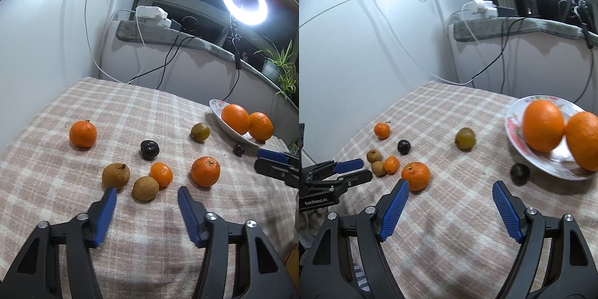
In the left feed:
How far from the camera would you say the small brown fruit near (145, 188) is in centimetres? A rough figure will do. I'd estimate 13cm.
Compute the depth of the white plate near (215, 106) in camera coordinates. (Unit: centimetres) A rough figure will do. Looks like 33cm.
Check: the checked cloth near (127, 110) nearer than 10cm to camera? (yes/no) no
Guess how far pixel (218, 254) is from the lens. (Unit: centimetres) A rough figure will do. It's 4cm away.
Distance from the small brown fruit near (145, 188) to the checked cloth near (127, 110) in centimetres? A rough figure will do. roughly 17cm
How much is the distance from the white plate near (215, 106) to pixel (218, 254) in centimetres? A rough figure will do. Around 36cm, point to point.
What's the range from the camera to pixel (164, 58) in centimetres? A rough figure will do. Roughly 43cm from the viewpoint.
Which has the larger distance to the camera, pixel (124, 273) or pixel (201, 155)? pixel (201, 155)
